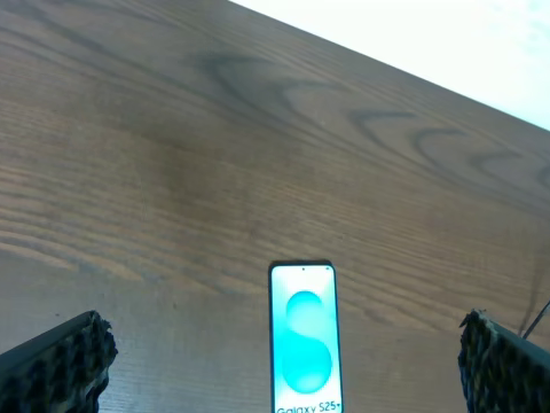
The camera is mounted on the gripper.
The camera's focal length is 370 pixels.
does the camera sit more than 0.5 meters from the point at (x=17, y=121)
Write 1 for yes and 0 for no. -> 0
The point at (x=160, y=46) is how far from the camera (m)? -> 0.420
Estimate the distance from the camera to the point at (x=63, y=61). In m, please. -> 0.384
camera to the point at (x=117, y=40) distance pls
In m, please. -> 0.406
How far into the scene is the point at (x=118, y=33), counting from the camera (m)? -> 0.408
How much distance separates the camera from the point at (x=408, y=254) (m)? -> 0.456
Determine whether the point at (x=512, y=117) is located at a distance greater than 0.24 meters from the camera. Write 1 for yes and 0 for no. -> 1
